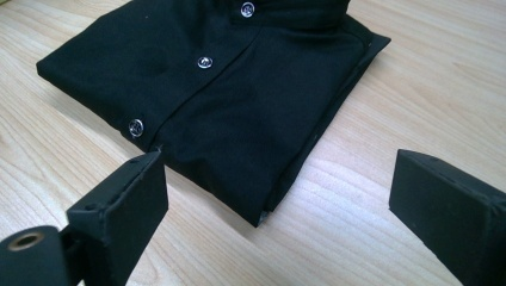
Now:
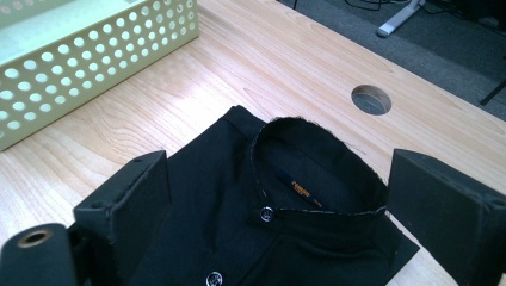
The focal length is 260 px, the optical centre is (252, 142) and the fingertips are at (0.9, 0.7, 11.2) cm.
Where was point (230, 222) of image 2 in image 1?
[215, 28]
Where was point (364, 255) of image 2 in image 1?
[342, 39]
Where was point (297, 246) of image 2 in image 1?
[280, 34]
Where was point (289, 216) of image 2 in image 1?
[268, 5]
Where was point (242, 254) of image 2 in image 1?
[229, 45]
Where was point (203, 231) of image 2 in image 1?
[190, 35]
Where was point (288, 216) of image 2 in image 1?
[267, 5]
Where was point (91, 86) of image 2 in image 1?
out of view
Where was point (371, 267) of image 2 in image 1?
[349, 48]
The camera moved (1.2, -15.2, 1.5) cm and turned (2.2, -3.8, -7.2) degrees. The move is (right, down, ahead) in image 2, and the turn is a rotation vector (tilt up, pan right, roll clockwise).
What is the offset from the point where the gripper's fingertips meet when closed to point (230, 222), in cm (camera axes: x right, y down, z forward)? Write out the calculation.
Match in image 1: (215, 28)
Lens distortion: small
Corrected for the turn = (215, 28) rotated by (-2.2, 3.8, 7.2) degrees = (246, 38)
Shift in y = 38 − 222 = -184 px
Pixels from centre = 38 − 142 = -104 px
Depth = (focal length × move down − pixels from centre × move ahead) / shift = (260 × (-15.2) − (-104) × 1.5) / (-184) = (-3952 − (-156)) / (-184) = -3796 / (-184) = 20.6 cm
Right of the camera = (x − centre x) × depth / focal length = (230 − 252) × 20.6 / 260 = -1.7 cm
Down from the camera = (y − centre y) × depth / focal length = (222 − 142) × 20.6 / 260 = 6.3 cm
Offset = (right, down, depth) − fingertips = (-1.7, 6.3, 20.6) − (0.9, 0.7, 11.2) = (-2.6, 5.6, 9.4) cm
Would closing now pinch that exact spot? no
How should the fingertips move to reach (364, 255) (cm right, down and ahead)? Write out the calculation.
Match in image 1: (342, 39)
Lens distortion: small
Corrected for the turn = (342, 39) rotated by (-2.2, 3.8, 7.2) degrees = (372, 61)
Shift in y = 61 − 255 = -194 px
Pixels from centre = 61 − 142 = -81 px
Depth = (focal length × move down − pixels from centre × move ahead) / shift = (260 × (-15.2) − (-81) × 1.5) / (-194) = (-3952 − (-121.5)) / (-194) = -3830.5 / (-194) = 19.7 cm
Right of the camera = (x − centre x) × depth / focal length = (364 − 252) × 19.7 / 260 = 8.5 cm
Down from the camera = (y − centre y) × depth / focal length = (255 − 142) × 19.7 / 260 = 8.6 cm
Offset = (right, down, depth) − fingertips = (8.5, 8.6, 19.7) − (0.9, 0.7, 11.2) = (7.6, 7.9, 8.5) cm
Would closing now pinch that exact spot? no
